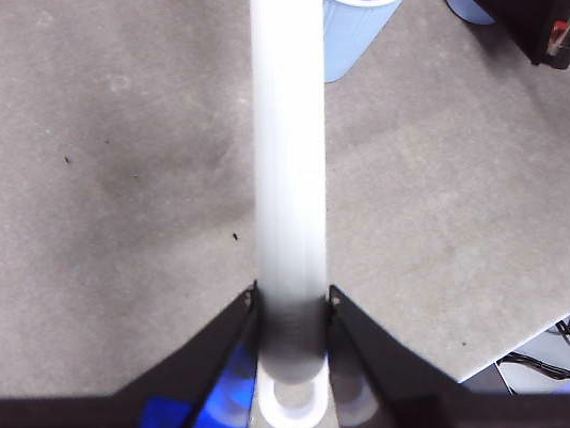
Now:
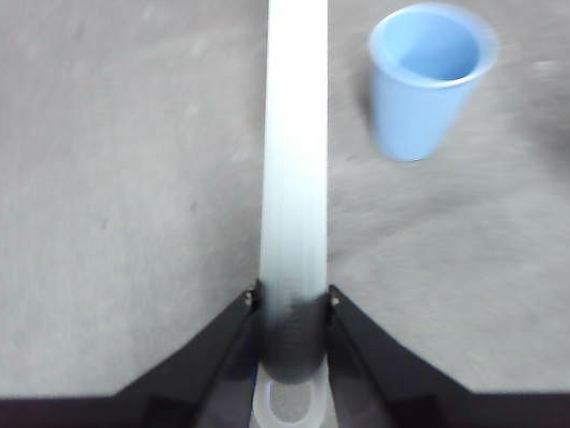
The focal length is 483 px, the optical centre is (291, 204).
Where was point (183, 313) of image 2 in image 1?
[79, 291]
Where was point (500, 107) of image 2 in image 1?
[418, 10]
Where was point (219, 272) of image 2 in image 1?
[117, 237]
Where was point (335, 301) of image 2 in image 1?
on the gripper
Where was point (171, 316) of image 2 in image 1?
[65, 297]
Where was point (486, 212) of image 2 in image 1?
[406, 139]
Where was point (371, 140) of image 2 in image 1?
hidden
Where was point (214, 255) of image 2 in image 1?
[107, 217]
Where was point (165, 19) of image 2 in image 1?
out of view
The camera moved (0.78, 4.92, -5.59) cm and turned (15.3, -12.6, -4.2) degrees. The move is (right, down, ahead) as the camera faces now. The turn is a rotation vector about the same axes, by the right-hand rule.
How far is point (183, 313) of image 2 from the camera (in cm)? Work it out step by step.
In image 1: (79, 291)
Lens distortion: small
Corrected for the turn = (79, 291) rotated by (-15.3, 12.6, 4.2) degrees = (174, 410)
Disparity in y = 410 - 313 = 97 px
Pixels from centre = 410 - 204 = 206 px
Depth = (focal length · move down - pixels from centre · move ahead) / disparity = (483 · 4.92 - 206 · (-5.59)) / 97 = (2376.36 - (-1151.54)) / 97 = 3527.9 / 97 = 36.4 cm
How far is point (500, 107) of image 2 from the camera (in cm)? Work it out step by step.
In image 1: (418, 10)
Lens distortion: small
Corrected for the turn = (418, 10) rotated by (-15.3, 12.6, 4.2) degrees = (538, 152)
Disparity in y = 152 - 107 = 45 px
Pixels from centre = 152 - 204 = -52 px
Depth = (focal length · move down - pixels from centre · move ahead) / disparity = (483 · 4.92 - (-52) · (-5.59)) / 45 = (2376.36 - 290.68) / 45 = 2085.68 / 45 = 46.3 cm
